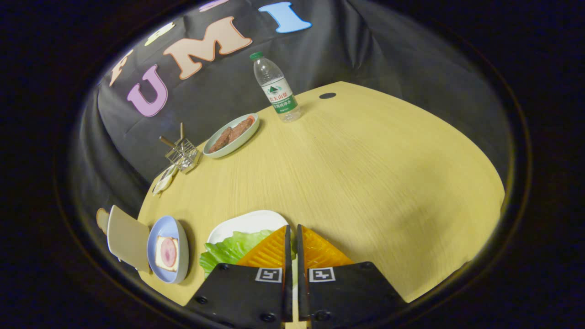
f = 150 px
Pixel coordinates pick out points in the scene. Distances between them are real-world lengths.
The segment joining the point at (181, 164) and the point at (391, 133) has a length of 59 centimetres.
The segment joining the point at (199, 127) and the point at (183, 120) has a length of 11 centimetres.
The segment joining the point at (295, 195) and the point at (195, 123) has a length of 73 centimetres.
